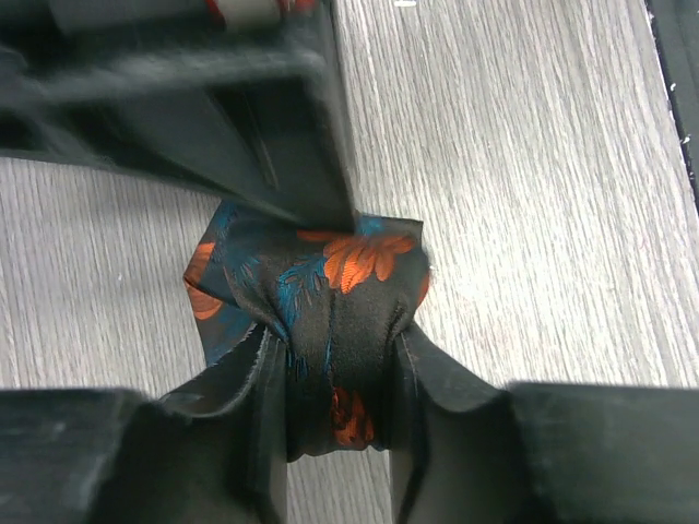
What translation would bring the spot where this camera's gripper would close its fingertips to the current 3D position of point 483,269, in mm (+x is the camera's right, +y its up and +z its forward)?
(56, 16, 20)

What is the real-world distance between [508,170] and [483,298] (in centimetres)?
5.2

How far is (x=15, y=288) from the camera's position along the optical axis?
17.5 cm

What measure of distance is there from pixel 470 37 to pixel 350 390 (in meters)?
0.150

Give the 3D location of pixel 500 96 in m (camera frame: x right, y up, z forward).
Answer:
(0.061, 0.068, 0.174)

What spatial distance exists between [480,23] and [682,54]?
3.22 inches

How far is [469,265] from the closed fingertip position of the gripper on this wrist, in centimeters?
5.7

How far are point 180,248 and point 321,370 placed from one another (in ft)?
0.308

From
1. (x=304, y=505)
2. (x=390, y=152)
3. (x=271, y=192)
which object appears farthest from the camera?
(x=390, y=152)

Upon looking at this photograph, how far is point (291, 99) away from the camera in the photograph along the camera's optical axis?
85 mm

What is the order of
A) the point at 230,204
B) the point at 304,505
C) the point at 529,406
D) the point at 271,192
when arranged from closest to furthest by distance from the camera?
1. the point at 529,406
2. the point at 304,505
3. the point at 271,192
4. the point at 230,204

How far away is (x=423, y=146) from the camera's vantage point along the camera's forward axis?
0.173 meters

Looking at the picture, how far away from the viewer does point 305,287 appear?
11.7cm

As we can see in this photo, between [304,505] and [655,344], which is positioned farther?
[655,344]

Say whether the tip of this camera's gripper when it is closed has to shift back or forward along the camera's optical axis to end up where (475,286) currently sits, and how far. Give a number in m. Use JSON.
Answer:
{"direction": "forward", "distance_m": 0.019}

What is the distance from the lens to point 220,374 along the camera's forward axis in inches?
3.29

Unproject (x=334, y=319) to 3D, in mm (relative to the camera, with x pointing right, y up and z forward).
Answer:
(-4, -15, 114)

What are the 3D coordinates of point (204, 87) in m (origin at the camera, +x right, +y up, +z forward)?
(-0.027, 0.033, 0.079)

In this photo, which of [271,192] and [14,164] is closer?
[271,192]

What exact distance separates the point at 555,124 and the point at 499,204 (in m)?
0.040

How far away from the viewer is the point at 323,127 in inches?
3.63

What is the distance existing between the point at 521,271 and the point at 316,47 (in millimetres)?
126

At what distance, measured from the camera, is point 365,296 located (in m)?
0.117

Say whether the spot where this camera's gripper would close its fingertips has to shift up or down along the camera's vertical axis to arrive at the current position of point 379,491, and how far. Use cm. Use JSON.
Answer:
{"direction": "down", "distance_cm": 1.8}

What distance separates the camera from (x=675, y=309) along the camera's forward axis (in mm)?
165

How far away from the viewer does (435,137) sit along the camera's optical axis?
173 millimetres

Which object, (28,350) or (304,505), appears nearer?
(304,505)
